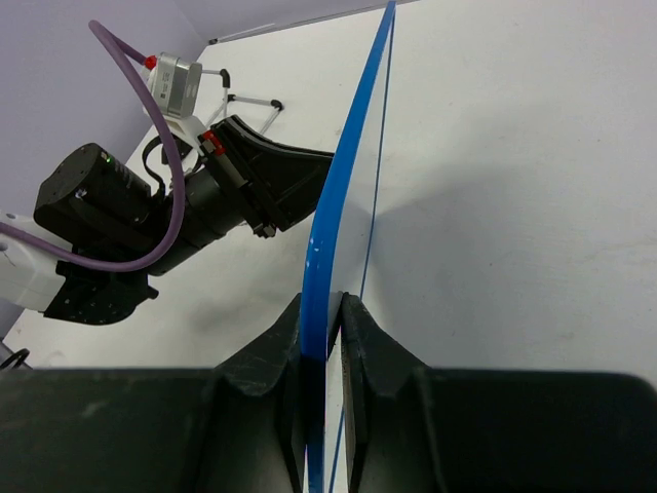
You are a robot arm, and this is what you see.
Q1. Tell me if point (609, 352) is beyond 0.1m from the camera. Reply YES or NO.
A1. YES.

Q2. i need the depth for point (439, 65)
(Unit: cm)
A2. About 50.5cm from the camera.

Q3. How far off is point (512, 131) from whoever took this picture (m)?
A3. It's roughly 0.401m from the lens.

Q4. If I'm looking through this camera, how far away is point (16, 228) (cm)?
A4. Somewhere near 29.2cm.

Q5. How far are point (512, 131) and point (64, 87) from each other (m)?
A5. 0.772m

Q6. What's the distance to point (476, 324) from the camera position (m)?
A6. Looks like 0.323m.

